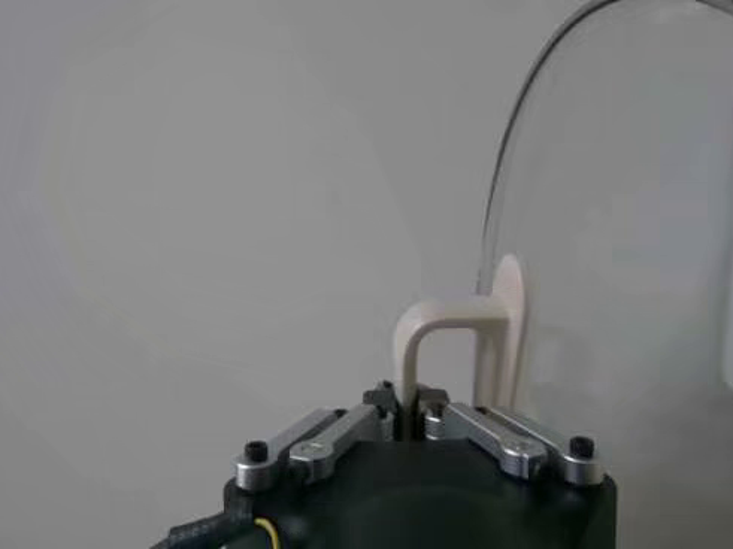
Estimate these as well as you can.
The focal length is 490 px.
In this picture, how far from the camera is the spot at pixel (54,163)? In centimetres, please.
approximately 62.8 cm

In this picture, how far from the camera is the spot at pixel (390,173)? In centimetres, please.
approximately 55.8 cm

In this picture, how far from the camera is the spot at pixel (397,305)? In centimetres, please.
approximately 61.4 cm

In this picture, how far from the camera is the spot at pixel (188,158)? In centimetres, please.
approximately 59.2 cm

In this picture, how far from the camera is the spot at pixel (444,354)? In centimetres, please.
approximately 63.0 cm

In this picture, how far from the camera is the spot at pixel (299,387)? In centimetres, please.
approximately 68.2 cm

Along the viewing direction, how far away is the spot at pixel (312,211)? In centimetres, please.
approximately 58.8 cm

